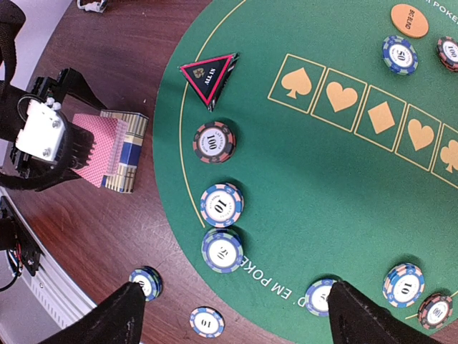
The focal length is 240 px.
Operator: If the gripper drifted off the red-black triangular marker at 210,72 and ended up over the orange disc at 410,20, which way did it drift, right or left? Answer in JSON.
Robot: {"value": "right"}
Operator: If the red-black triangular marker at 210,72 and the orange disc at 410,20 swapped places, which one would move rightward in the picture, the red-black triangular marker at 210,72 or the orange disc at 410,20? Answer in JSON.
Robot: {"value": "the red-black triangular marker"}
